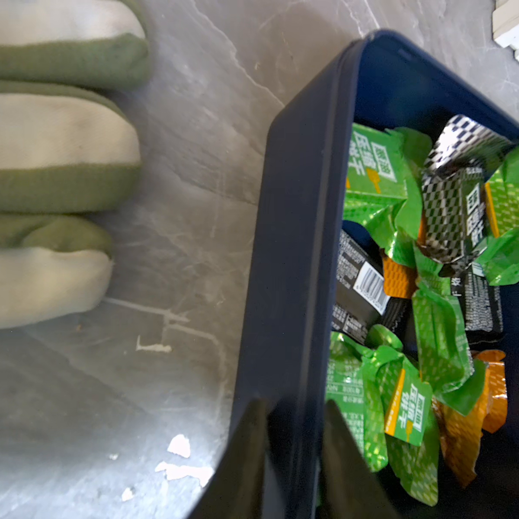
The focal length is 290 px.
### Which half of a mirrored copy of this photo contains the part of the dark blue storage box at <385, 87>, left or right?
left

### In an image editor, if I drag the green cookie packet at <382, 204> horizontally until it overlaps the gripper, which direction, right or left, do I drag?
left

